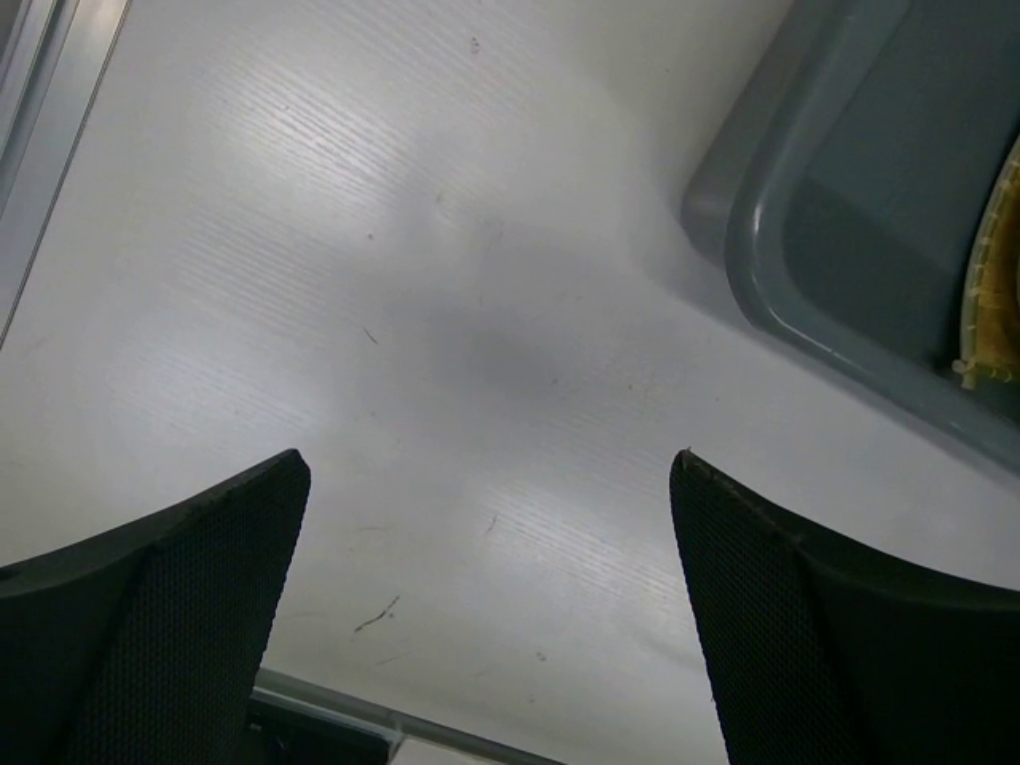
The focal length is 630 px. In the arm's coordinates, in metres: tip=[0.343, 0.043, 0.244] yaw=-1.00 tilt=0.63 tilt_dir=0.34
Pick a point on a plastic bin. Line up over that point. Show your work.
Plastic bin: pixel (837, 195)
Spot straight below the gripper: (437, 312)
Gap right in the picture ≈ 0.244 m
Gap up in the picture ≈ 0.070 m
Picture right, in the arm's axes = (cos(yaw), sin(yaw)) = (cos(-1.00), sin(-1.00)) = (0.540, -0.841)
Picture up, in the arm's axes = (-sin(yaw), cos(yaw)) = (0.841, 0.540)
Move = gap right × picture right + gap up × picture up = 0.244 × (0.540, -0.841) + 0.070 × (0.841, 0.540) = (0.191, -0.167) m
Target = tip + move = (0.343, 0.043) + (0.191, -0.167) = (0.534, -0.124) m
Distance to move = √(0.191² + (-0.167)²) = 0.254 m
Lined up before the move (within 0.02 m)? 0.254 ≥ 0.02, so no
